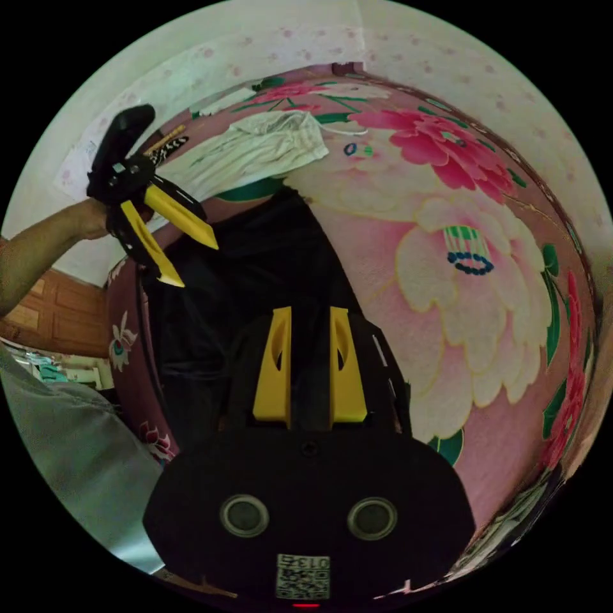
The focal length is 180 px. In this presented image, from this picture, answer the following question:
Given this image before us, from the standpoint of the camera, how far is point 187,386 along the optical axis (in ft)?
0.71

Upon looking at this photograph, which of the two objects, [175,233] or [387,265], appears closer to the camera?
[387,265]

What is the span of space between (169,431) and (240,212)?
411 mm

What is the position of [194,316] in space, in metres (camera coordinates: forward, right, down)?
(0.232, -0.167, 0.008)

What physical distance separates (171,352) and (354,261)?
12.28 inches

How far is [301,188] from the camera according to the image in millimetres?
299

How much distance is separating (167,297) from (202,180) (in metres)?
0.32

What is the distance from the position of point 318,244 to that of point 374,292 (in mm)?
106

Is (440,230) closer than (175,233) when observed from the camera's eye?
Yes

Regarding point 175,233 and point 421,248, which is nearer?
point 421,248

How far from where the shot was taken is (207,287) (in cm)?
24.2

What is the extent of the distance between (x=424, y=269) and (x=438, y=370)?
5.88 inches

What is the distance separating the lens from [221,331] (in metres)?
0.23

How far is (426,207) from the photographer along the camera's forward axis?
0.850 ft

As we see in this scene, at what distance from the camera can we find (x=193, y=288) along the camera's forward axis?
242 millimetres

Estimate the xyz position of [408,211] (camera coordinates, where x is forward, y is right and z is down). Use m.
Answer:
(0.261, 0.180, -0.178)

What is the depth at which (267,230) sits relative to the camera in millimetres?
265

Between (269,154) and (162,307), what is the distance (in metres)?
0.41

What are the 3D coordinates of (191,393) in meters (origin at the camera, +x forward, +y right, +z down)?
(0.213, -0.169, 0.120)

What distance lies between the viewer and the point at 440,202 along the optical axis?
0.26 meters

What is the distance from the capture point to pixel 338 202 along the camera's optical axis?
280mm
